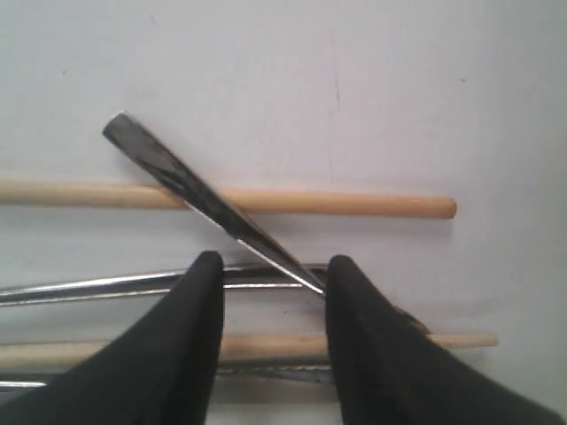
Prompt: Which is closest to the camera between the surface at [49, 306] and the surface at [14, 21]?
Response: surface at [14, 21]

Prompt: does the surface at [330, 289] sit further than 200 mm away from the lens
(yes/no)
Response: no

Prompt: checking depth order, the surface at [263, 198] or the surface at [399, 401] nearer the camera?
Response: surface at [399, 401]

